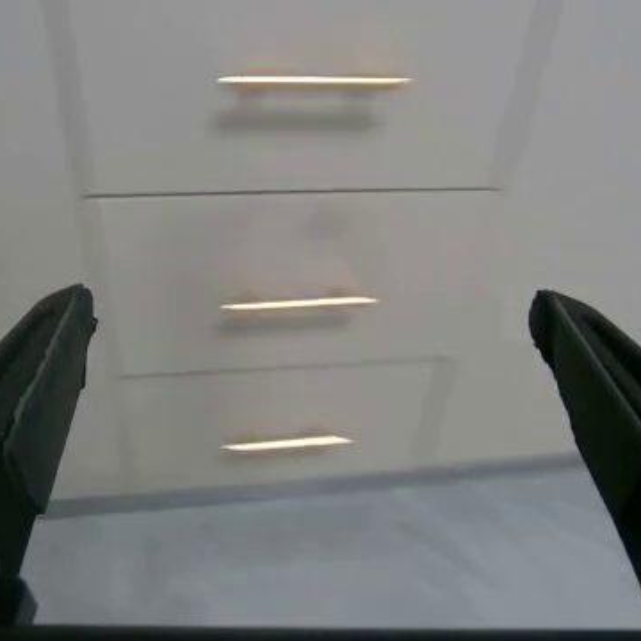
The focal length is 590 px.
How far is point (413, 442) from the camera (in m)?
0.88
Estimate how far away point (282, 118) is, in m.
0.53
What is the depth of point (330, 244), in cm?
62.6
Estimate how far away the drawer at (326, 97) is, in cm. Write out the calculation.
Physical span ≈ 39.2 cm
Endpoints: (84, 97), (508, 97)
Apparent span = 508 - 84 = 424 px
Distance from the camera = focal length · physical span / apparent span = 590 · 39.2 / 424 = 54.5 cm
